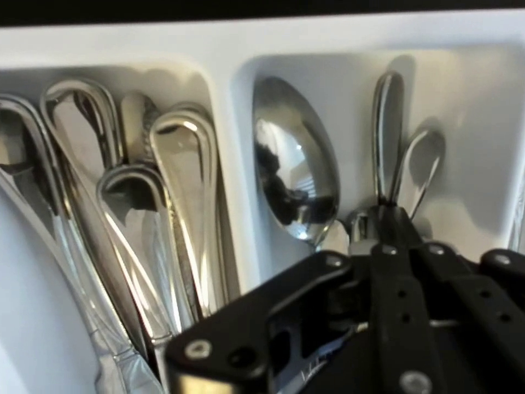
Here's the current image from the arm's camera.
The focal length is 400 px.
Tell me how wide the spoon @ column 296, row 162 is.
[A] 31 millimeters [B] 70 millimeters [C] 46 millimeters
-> A
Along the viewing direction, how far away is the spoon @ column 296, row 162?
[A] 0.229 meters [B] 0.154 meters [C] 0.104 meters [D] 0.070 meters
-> B
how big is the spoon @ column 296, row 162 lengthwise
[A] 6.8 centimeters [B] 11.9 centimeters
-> A
